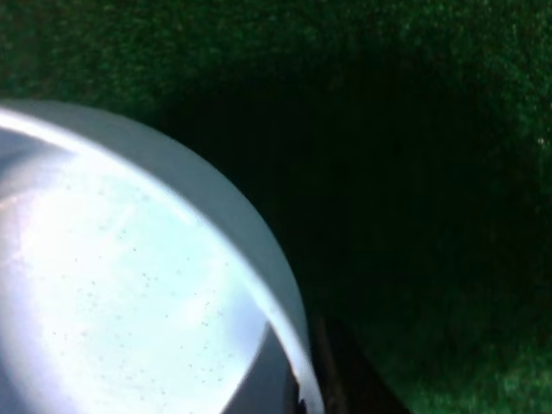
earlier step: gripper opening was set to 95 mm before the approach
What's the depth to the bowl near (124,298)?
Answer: 14.7 cm
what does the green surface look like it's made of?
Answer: It looks like artificial turf or a short-pile carpet.
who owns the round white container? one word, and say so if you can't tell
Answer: Unknown
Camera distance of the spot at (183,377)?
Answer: 14.8 cm
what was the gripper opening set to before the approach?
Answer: It was set to 95 mm.
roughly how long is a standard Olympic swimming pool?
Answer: 50 metres
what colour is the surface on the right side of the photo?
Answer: dark green
